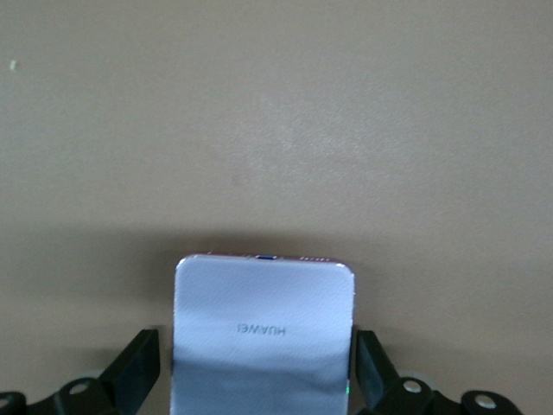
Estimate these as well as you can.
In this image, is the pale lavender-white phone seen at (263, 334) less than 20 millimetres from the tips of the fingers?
No.
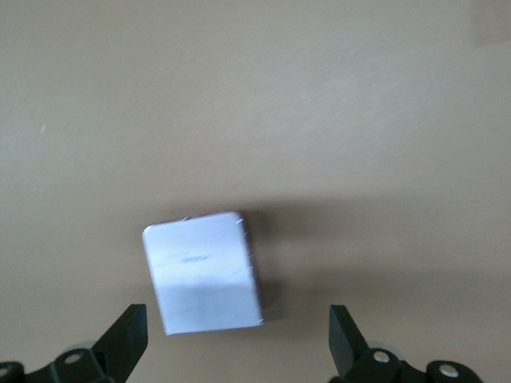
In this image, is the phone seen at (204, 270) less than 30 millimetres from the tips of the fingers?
No.
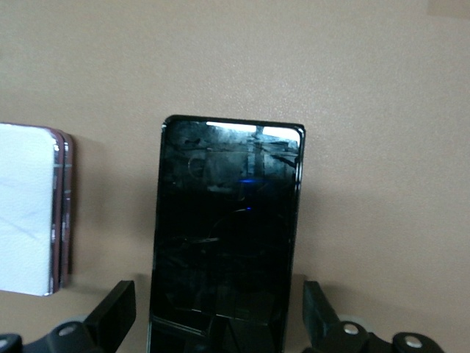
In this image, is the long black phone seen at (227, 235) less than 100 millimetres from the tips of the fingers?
Yes.
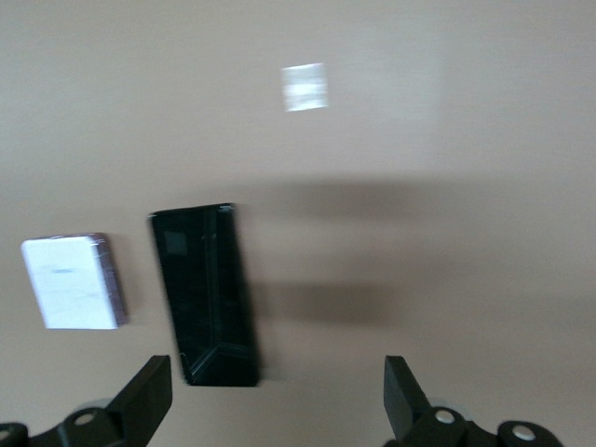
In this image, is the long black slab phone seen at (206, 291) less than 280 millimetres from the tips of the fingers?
Yes.
